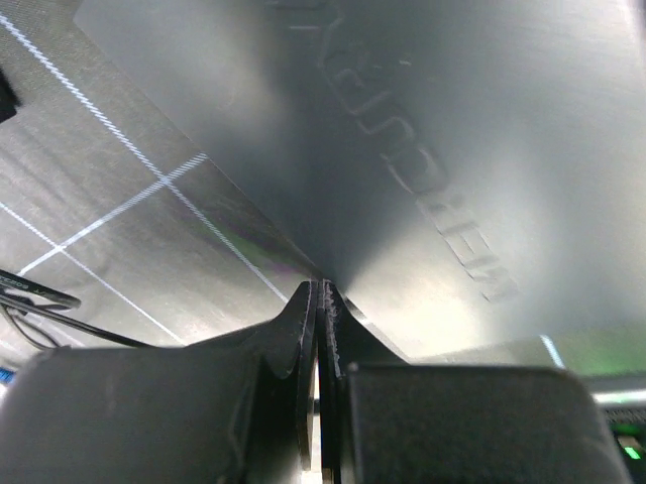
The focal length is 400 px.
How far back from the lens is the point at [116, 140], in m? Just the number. 0.153
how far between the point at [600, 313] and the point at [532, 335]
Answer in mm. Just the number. 29
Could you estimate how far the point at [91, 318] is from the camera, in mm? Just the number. 274
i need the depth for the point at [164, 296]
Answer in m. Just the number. 0.228
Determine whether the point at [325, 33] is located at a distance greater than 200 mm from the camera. no
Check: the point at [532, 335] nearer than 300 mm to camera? yes
